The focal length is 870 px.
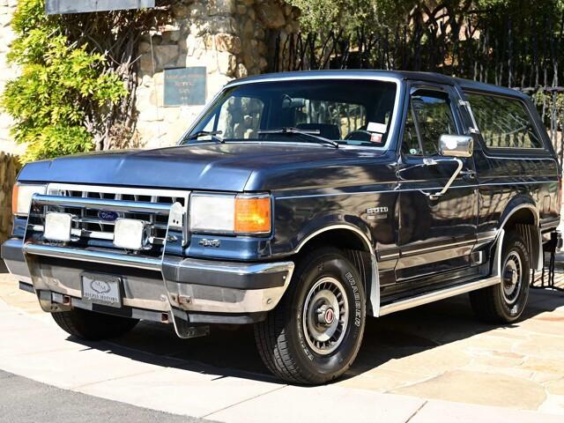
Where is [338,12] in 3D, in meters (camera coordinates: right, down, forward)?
(1.57, -5.49, 24.03)

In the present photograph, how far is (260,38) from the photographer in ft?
37.4

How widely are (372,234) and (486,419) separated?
1374 millimetres

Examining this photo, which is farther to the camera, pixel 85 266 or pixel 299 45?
pixel 299 45

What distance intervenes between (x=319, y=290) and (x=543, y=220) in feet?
10.5

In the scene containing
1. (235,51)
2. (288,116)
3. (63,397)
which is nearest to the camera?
(63,397)

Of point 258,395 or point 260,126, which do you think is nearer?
point 258,395

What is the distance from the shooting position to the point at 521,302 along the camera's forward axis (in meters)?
7.31

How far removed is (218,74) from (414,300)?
553 centimetres

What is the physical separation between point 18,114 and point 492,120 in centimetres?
670

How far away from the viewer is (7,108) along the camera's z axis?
11.4m

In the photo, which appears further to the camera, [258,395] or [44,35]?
[44,35]

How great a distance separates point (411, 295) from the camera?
19.2 ft

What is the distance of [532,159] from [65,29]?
6.70 m

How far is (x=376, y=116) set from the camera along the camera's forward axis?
5887 millimetres

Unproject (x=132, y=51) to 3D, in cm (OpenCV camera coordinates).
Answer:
(-193, -206, 1123)

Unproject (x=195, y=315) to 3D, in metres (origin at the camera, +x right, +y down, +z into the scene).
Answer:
(-0.48, 0.57, 4.78)

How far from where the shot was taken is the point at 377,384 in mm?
5168

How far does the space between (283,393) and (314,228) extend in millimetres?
939

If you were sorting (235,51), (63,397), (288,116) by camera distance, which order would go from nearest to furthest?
(63,397)
(288,116)
(235,51)

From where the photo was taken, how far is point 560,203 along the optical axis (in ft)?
25.9

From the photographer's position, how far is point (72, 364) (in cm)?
548

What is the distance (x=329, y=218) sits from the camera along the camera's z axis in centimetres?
497
